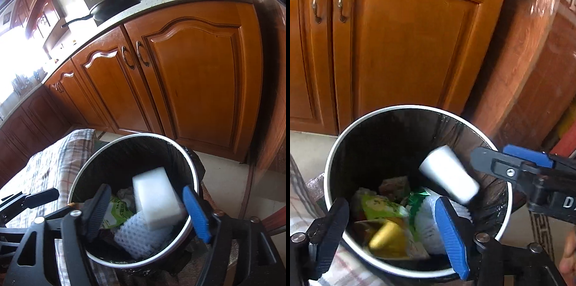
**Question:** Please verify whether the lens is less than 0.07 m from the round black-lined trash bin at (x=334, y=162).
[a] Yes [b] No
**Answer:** [b]

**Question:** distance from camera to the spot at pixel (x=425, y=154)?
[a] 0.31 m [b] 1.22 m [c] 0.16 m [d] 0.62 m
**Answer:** [a]

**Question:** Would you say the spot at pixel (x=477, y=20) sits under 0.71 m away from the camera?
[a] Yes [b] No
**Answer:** [a]

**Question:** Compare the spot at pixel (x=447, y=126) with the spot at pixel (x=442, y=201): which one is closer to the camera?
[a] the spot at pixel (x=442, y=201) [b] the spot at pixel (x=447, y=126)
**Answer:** [a]

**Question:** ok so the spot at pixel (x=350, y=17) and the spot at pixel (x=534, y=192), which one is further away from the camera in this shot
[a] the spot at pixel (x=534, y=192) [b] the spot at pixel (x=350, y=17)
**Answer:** [b]

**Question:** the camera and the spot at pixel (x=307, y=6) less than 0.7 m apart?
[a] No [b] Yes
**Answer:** [b]

